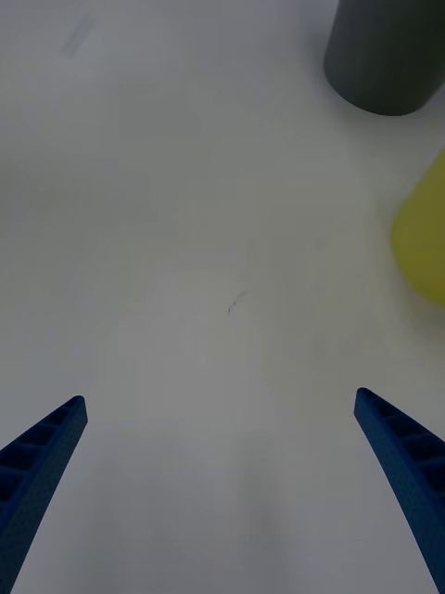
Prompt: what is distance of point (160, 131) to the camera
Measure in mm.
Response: 422 mm or so.

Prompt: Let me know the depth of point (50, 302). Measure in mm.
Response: Close to 329 mm.

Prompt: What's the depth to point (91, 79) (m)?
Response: It's about 0.442 m away.

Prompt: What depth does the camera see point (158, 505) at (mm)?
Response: Roughly 280 mm.

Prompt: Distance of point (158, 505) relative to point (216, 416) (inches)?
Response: 3.2 in or so.

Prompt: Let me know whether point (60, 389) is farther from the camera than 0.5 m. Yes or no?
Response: No.

